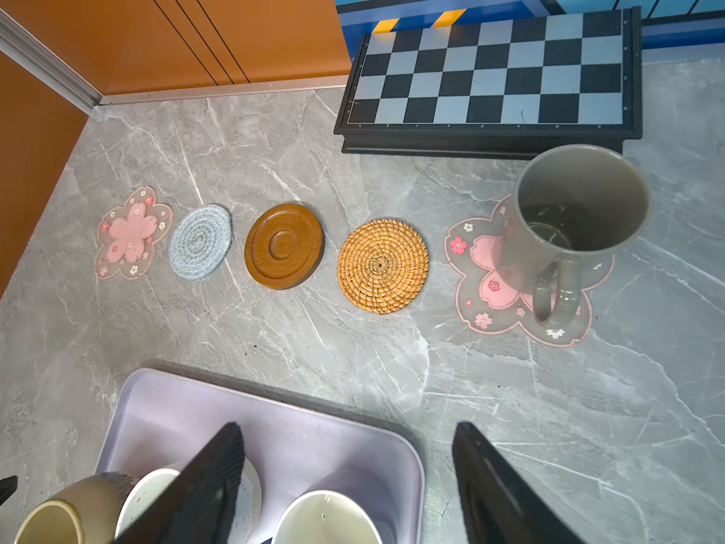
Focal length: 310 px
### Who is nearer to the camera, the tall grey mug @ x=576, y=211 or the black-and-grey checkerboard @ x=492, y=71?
Looks like the tall grey mug.

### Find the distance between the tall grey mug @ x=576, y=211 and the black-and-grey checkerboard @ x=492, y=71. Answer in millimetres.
approx 189 millimetres

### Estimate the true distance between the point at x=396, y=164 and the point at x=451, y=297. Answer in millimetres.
174 millimetres

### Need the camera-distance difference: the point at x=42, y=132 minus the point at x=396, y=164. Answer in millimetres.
Roughly 164 millimetres.

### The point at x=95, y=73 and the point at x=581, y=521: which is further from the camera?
The point at x=95, y=73 lies farther out.

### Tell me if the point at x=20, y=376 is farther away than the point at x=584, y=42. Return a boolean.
True

